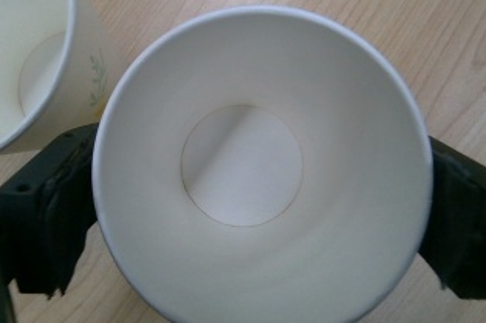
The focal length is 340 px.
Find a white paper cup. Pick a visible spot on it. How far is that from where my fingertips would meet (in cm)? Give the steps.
Where the fingertips would meet: at (232, 159), depth: about 11.4 cm
White paper cup: at (262, 158), depth: about 14.2 cm
Ahead = object depth - fingertip depth = 14.2 - 11.4 = 2.8 cm
Right of the fingertips: about 1.5 cm
Down from the fingertips: about 0.1 cm
Straight-line distance = sqrt(ahead^2 + right^2 + down^2) = sqrt(2.8^2 + 1.5^2 + 0.1^2) = 3.2 cm
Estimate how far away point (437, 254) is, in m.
0.072
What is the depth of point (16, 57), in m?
0.154
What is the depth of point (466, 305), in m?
0.138
